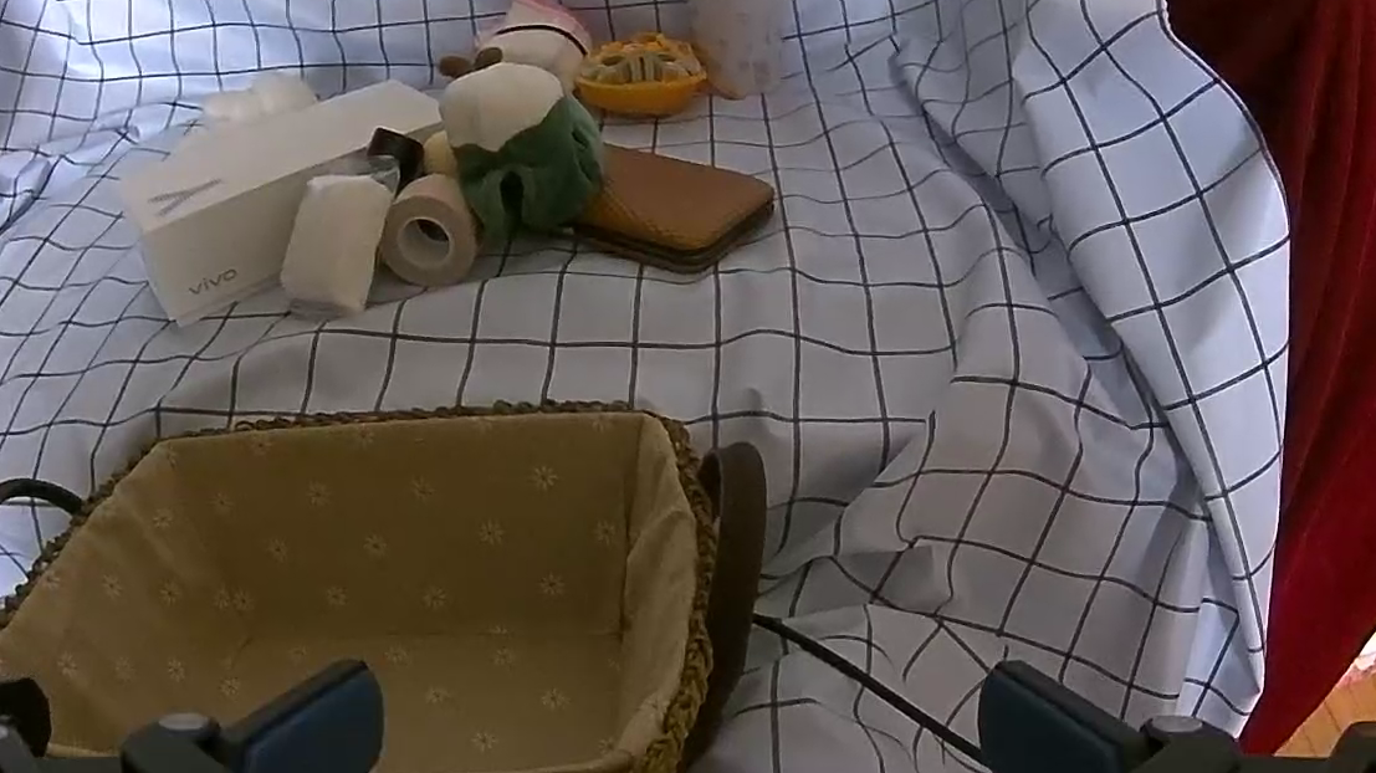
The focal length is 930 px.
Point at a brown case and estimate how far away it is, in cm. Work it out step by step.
Pixel: (663, 209)
Opposite edges: (599, 194), (750, 231)
Size in pixels = √((750 - 599)² + (231 - 194)²) = 155 px
Real size ≈ 7.6 cm
Distance = focal length × real size / size in pixels = 930 × 7.6 / 155 = 45.6 cm
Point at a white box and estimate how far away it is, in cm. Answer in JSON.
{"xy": [214, 209], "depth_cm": 38.9}
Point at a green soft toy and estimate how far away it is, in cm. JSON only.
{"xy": [525, 142], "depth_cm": 39.0}
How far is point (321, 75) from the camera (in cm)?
62.2
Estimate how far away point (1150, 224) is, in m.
0.336
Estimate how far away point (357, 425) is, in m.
0.352
